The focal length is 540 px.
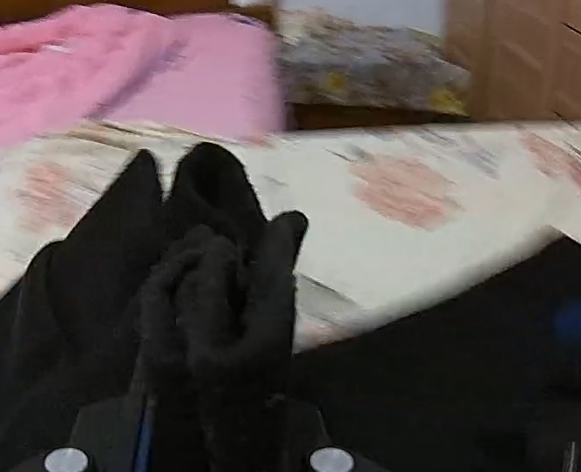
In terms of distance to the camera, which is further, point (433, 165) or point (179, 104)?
point (179, 104)

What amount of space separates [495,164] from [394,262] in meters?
0.195

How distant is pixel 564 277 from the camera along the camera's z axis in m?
0.349

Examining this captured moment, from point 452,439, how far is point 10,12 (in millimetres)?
1817

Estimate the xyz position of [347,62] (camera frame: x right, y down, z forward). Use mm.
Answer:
(173, -489, 1469)

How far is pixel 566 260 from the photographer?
357 millimetres

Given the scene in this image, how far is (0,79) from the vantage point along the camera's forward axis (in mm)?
995

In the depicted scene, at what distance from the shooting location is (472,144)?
0.545 meters

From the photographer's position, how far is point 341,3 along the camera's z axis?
174.4 centimetres

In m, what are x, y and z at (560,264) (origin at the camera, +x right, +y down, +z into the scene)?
(0.198, 0.020, 0.356)

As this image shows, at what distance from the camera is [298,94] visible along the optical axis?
1513mm

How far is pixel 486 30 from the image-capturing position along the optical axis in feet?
4.612

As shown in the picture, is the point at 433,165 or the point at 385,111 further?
the point at 385,111

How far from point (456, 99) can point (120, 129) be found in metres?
1.075

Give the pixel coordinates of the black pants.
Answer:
[206,301]

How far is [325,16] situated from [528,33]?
2.568 ft

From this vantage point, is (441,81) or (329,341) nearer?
(329,341)

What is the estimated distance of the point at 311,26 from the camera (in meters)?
1.719
